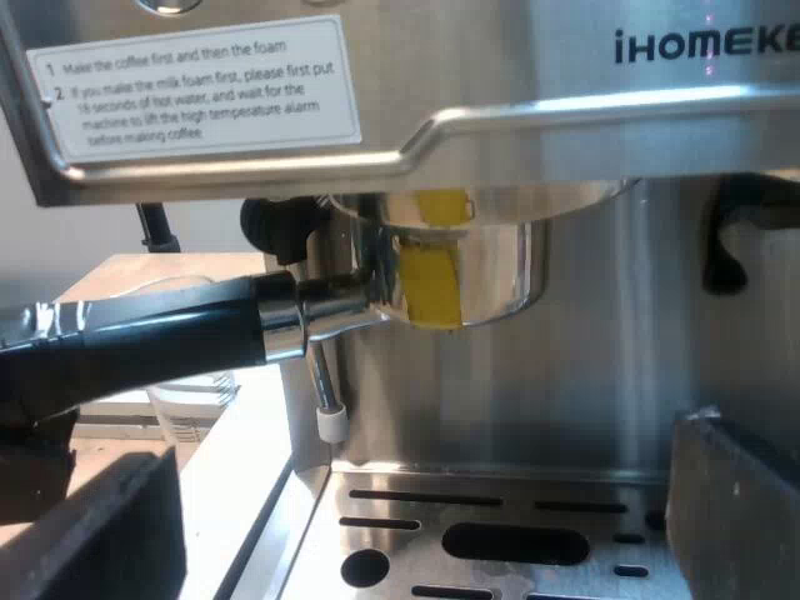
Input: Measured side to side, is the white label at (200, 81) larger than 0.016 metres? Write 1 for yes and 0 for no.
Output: 1
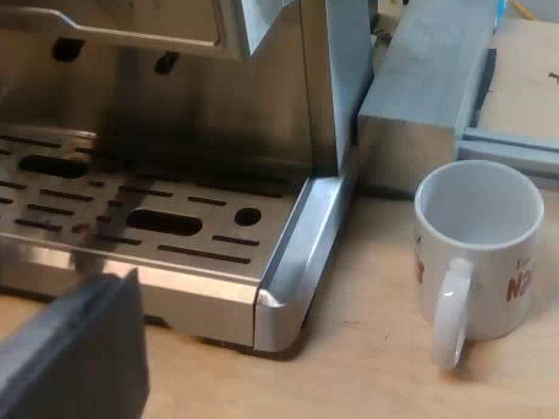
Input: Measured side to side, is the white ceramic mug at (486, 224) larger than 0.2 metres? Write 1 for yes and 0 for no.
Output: 0
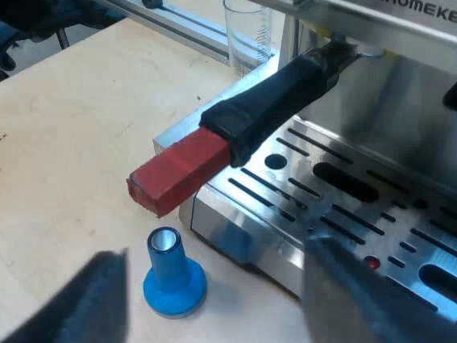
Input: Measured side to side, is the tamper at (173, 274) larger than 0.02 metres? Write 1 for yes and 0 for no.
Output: 1
